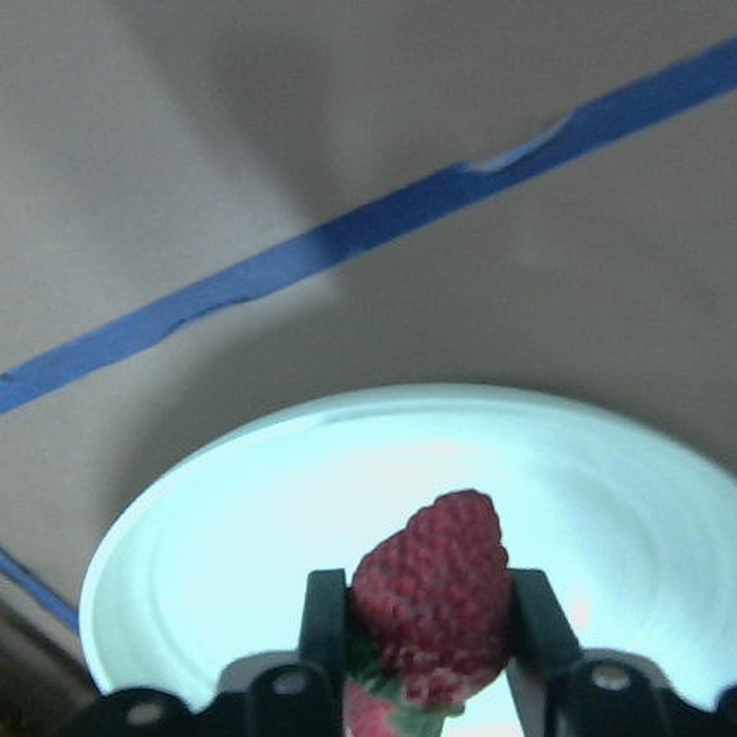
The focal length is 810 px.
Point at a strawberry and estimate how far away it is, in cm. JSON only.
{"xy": [433, 586], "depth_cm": 13.1}
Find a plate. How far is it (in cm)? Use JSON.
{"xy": [674, 569], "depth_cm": 22.1}
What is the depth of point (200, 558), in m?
0.225
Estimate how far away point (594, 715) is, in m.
0.101
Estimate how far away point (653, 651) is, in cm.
24.6
